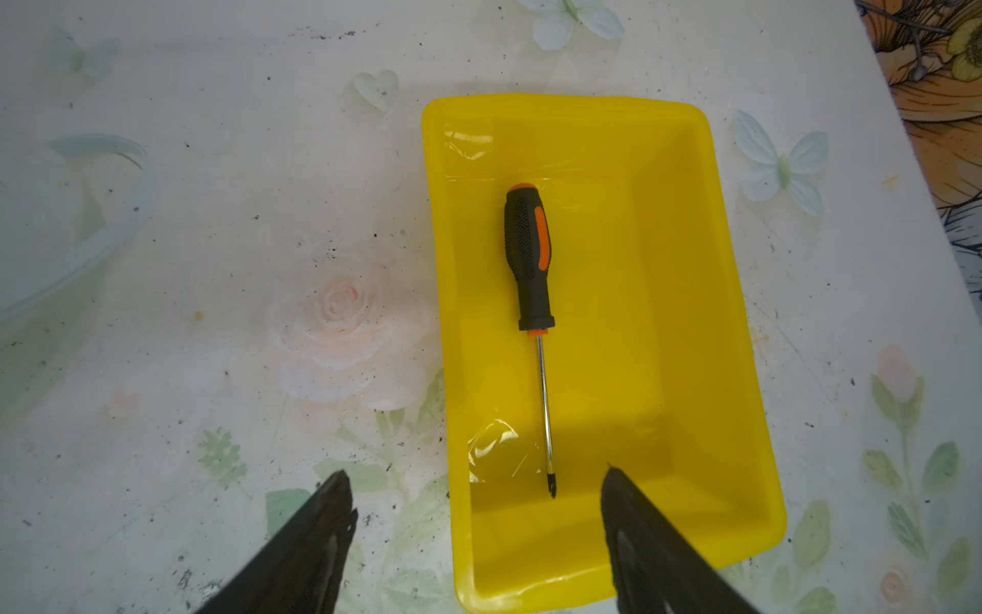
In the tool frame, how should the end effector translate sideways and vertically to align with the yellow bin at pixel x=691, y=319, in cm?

right by 15.0 centimeters, then down by 3.3 centimeters

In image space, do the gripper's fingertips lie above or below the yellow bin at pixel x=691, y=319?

below

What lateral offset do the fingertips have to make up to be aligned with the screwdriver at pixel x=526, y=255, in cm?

right by 3.5 centimeters

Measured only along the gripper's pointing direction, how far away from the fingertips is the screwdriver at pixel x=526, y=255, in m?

0.168 meters

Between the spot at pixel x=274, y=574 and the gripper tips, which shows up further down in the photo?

the spot at pixel x=274, y=574

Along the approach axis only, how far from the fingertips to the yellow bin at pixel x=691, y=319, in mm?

146 millimeters

